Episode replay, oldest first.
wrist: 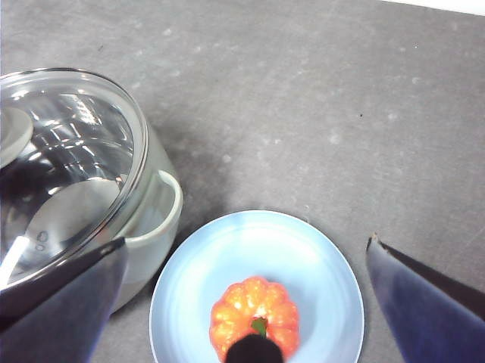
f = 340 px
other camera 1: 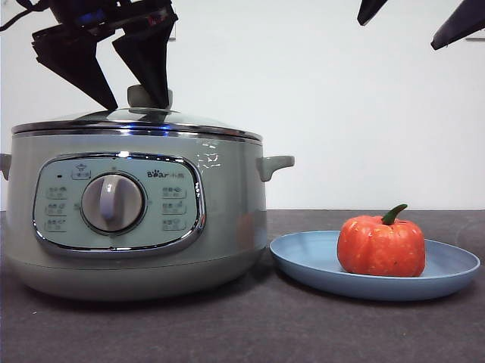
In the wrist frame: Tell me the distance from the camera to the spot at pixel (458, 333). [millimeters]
83 millimetres

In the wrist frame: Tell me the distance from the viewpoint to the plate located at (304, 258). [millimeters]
359 millimetres

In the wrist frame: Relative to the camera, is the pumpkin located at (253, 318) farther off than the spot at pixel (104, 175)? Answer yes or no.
No

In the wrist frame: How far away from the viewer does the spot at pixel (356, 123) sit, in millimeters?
459 millimetres

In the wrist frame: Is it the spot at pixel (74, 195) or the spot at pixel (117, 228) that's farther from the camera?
The spot at pixel (74, 195)

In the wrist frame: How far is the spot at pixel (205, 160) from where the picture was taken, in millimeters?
445 millimetres

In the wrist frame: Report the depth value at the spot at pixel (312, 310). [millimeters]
334 millimetres

